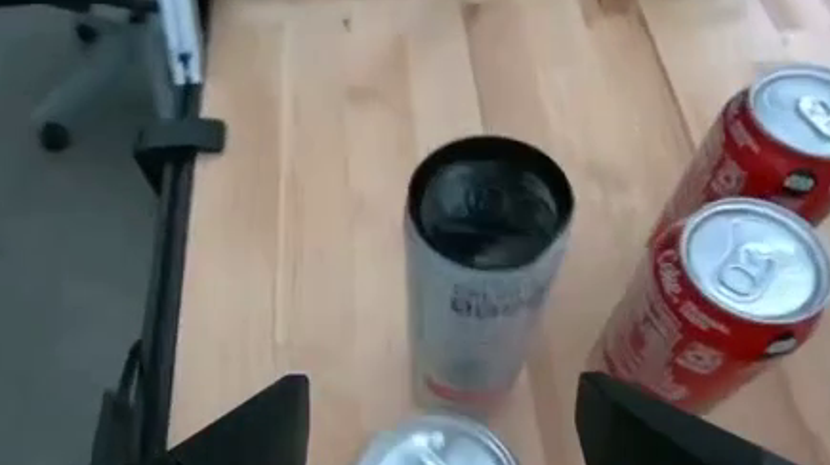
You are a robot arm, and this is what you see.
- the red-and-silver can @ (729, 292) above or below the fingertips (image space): Above.
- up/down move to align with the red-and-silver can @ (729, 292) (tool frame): Down: 0.024m.
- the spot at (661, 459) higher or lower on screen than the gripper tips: Lower.
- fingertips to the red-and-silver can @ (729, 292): 0.160m.
